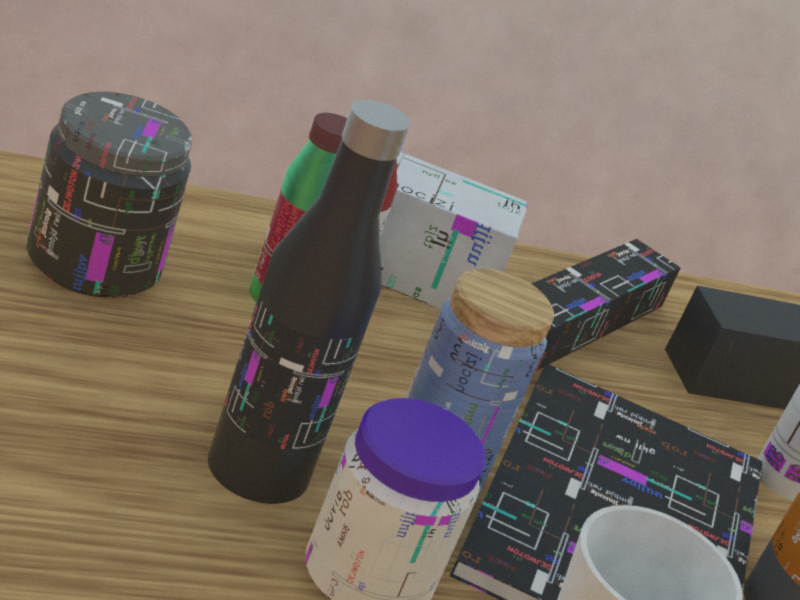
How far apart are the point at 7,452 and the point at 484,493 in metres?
0.281

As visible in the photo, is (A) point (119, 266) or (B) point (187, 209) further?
(B) point (187, 209)

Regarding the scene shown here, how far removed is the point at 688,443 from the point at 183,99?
0.617 m

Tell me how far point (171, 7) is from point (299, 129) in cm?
17.4

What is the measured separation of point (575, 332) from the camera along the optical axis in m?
1.031

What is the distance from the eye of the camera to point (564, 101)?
1439 mm

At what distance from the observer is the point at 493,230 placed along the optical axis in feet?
3.299

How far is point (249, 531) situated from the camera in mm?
789

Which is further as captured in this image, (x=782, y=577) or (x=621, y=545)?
(x=782, y=577)

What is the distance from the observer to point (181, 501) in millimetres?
791

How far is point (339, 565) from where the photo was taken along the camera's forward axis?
0.746 meters

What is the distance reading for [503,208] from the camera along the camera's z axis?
103.5cm

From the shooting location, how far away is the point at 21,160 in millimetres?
1032

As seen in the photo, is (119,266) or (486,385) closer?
(486,385)

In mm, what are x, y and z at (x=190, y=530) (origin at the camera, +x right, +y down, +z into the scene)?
(-111, 122, 775)

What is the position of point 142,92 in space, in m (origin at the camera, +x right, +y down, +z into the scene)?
(-0.237, -0.191, 1.347)

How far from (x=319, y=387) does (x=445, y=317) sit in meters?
0.081
